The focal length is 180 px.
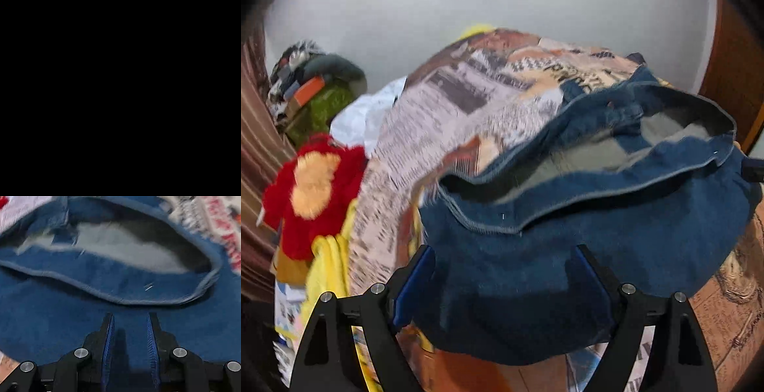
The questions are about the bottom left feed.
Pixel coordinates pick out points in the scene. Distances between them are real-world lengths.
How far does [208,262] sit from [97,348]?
0.442 ft

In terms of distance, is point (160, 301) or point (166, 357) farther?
point (160, 301)

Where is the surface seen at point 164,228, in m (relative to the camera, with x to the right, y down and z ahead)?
(0.048, -0.072, 0.188)

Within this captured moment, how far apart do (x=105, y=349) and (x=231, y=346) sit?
0.115 meters

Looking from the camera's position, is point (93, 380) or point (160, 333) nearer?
point (93, 380)

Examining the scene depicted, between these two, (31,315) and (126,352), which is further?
(31,315)

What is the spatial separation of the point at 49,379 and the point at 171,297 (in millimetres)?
119

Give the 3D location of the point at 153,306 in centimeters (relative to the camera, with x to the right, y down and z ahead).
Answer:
(2.9, 1.2, 15.8)

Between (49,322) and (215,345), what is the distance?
0.153m

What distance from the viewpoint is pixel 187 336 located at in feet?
0.467

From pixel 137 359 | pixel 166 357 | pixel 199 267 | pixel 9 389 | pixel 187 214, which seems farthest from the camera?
pixel 187 214

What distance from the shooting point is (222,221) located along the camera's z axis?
0.245m

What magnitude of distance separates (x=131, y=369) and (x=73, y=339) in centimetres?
5.6

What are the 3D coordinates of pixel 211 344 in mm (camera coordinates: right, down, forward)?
(76, 45, 137)

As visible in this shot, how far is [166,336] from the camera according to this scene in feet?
0.310

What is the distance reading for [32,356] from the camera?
0.156 metres

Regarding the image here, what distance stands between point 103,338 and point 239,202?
0.373 m

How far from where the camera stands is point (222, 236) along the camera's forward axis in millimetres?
233

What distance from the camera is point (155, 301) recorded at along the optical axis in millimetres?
155

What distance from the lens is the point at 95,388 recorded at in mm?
69

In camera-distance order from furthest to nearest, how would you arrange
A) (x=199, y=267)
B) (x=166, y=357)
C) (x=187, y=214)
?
(x=187, y=214), (x=199, y=267), (x=166, y=357)

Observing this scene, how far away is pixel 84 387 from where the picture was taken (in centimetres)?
7.0

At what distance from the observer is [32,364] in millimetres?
71
